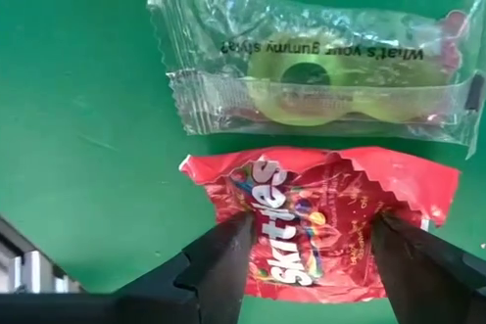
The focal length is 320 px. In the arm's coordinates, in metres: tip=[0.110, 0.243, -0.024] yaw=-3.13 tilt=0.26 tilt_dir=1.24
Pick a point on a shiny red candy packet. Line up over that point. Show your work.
Shiny red candy packet: pixel (315, 233)
Going straight down, the gripper lands at: (321, 229)
Error right in the image: about -0.003 m
Error up in the image: about 0.003 m
Image right, in the arm's axes = (cos(yaw), sin(yaw)) = (cos(-3.13), sin(-3.13)) = (-1.000, -0.012)
Image up, in the arm's axes = (-sin(yaw), cos(yaw)) = (0.012, -1.000)
Move = error right * image right + error up * image up = -0.003 * (-1.000, -0.012) + 0.003 * (0.012, -1.000) = (0.003, -0.003) m
New position = tip + move = (0.110, 0.243) + (0.003, -0.003) = (0.113, 0.240) m
Distance to move = sqrt(0.003^2 + (-0.003)^2) = 0.004 m
Lined up already (within 0.02 m)? 0.004 < 0.02, so yes
